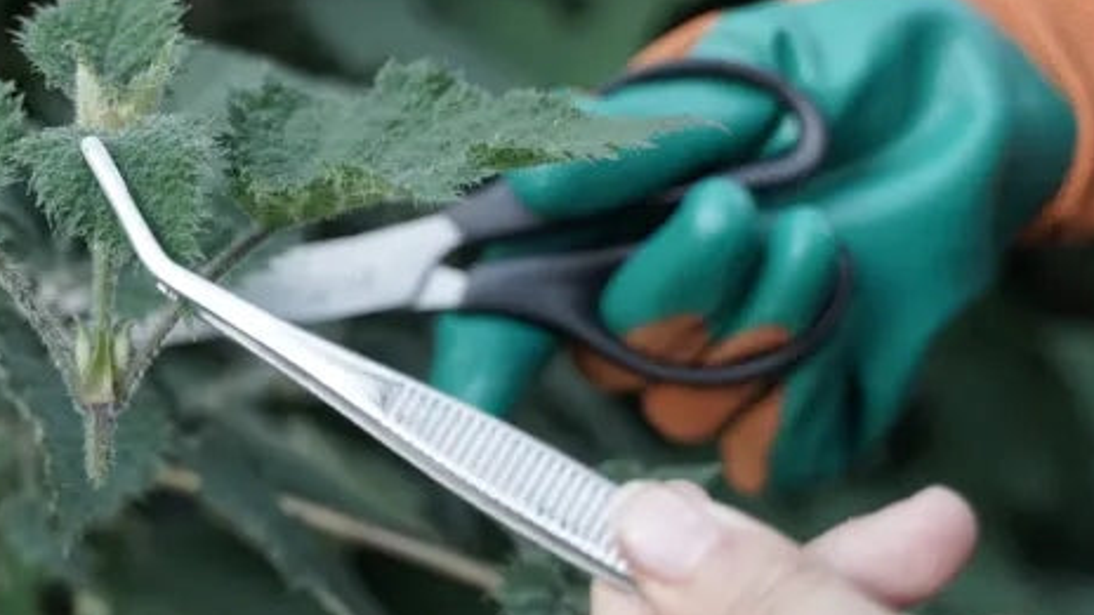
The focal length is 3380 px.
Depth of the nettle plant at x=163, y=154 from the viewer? 0.59 m.
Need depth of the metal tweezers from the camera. 0.62 m.
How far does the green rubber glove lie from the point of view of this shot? 0.75 m.
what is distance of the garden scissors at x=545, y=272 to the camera 0.71 m.
